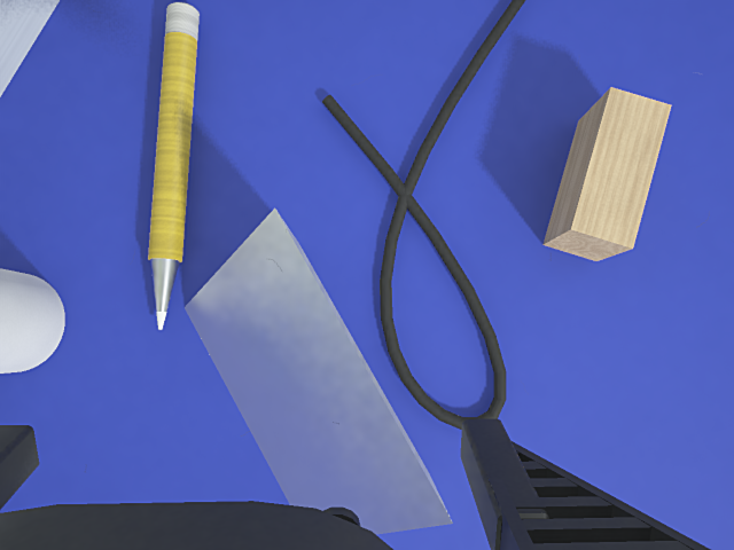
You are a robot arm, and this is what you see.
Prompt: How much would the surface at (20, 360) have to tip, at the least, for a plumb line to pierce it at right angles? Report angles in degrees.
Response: 90 deg.

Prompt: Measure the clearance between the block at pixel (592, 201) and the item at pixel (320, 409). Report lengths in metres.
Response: 0.095m.

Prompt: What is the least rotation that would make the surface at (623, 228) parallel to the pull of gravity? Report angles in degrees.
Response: 90 deg.

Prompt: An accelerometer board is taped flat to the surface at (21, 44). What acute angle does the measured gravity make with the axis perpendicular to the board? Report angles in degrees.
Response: 90 deg.

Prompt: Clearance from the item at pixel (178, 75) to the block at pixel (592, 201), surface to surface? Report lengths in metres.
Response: 0.160m.

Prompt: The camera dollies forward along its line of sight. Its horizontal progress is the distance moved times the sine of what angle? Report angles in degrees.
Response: 7 deg.

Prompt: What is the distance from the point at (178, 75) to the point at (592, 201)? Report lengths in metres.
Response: 0.184m.

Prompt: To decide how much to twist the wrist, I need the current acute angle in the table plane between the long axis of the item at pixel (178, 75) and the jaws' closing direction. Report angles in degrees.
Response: 88 deg.

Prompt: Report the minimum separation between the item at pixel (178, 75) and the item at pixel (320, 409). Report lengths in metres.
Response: 0.007m.

